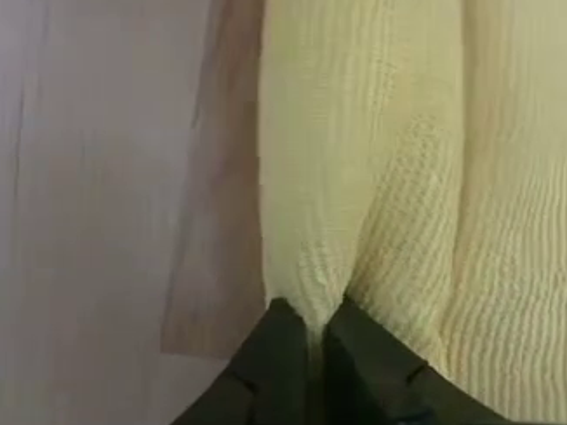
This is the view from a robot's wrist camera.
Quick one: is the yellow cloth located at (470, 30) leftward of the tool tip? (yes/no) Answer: No
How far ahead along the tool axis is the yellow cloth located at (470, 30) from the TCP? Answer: 3.0cm
